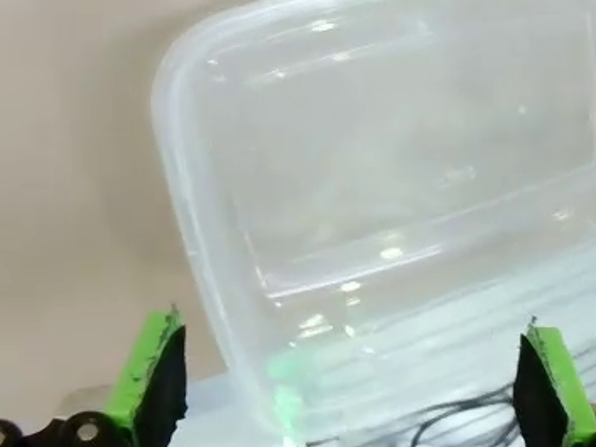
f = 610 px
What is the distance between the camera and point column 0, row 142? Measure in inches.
11.9 inches
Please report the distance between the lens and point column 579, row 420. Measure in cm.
10.0 centimeters
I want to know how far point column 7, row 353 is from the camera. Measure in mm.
351 millimeters
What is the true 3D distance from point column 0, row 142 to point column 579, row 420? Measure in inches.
12.0 inches
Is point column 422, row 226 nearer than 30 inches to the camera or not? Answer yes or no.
yes
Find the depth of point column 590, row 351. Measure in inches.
27.3 inches
